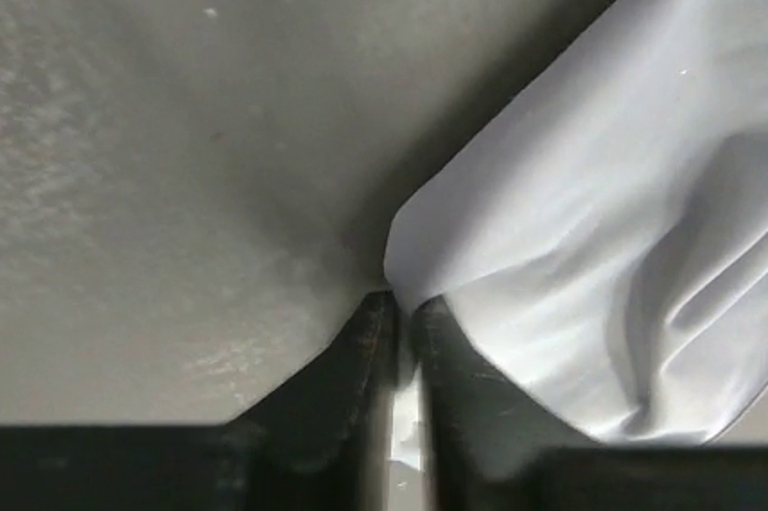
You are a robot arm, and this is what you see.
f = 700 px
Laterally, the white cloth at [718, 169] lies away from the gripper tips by 7.2 cm to the right.
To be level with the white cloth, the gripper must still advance 3.0 cm.
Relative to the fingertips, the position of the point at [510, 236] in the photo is higher.
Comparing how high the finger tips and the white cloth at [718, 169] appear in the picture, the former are lower.
